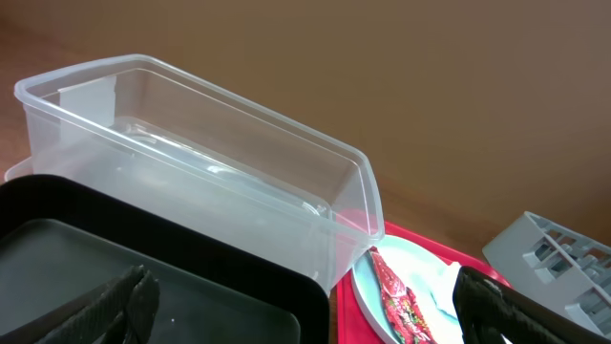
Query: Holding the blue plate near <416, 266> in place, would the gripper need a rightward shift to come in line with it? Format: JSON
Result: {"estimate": true}
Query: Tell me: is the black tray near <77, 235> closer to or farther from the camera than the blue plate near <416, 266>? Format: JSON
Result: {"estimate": "closer"}
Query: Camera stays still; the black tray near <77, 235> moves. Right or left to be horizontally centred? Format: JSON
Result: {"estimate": "right"}
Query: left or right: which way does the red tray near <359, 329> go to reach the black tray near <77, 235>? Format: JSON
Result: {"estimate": "left"}
